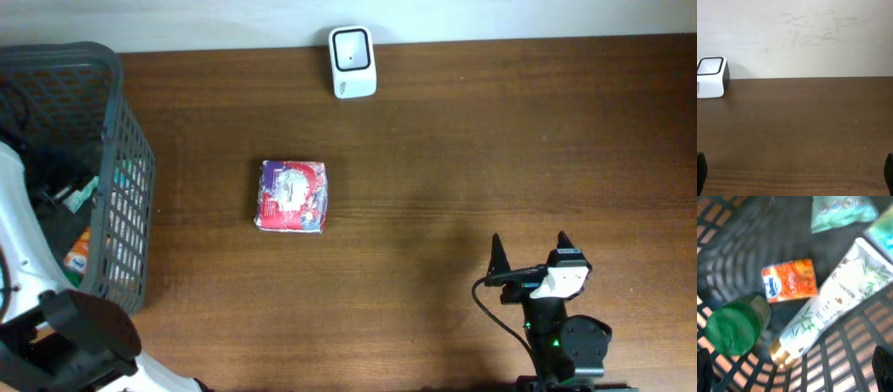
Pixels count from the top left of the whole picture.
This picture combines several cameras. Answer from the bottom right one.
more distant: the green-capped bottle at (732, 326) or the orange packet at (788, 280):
the orange packet
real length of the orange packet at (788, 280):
79 millimetres
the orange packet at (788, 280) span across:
54 millimetres
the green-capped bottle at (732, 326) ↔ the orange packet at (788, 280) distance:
98 millimetres
